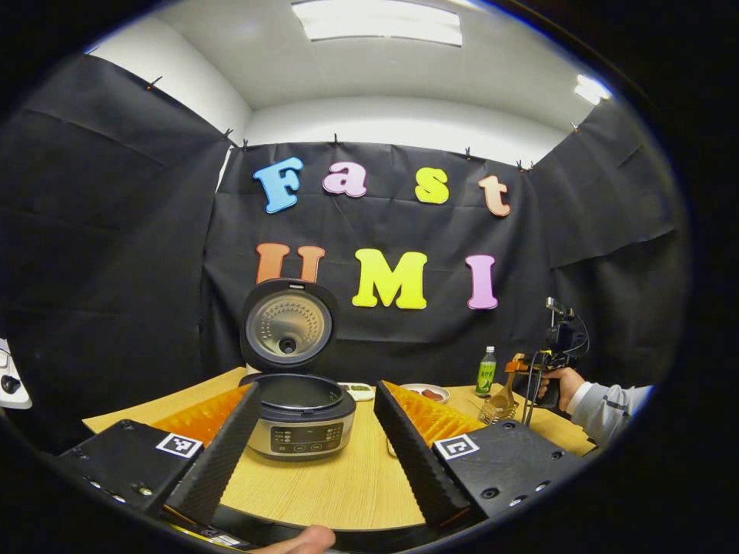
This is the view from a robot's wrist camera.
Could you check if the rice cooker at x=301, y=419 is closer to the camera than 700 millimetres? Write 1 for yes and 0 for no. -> 1
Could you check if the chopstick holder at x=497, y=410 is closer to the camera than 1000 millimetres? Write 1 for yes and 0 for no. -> 1
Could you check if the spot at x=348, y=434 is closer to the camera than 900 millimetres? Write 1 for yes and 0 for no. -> 1
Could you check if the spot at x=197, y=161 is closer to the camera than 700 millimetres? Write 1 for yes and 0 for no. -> 0
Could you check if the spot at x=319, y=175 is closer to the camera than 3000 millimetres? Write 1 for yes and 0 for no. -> 1
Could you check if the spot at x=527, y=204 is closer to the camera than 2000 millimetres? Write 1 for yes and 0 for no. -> 1
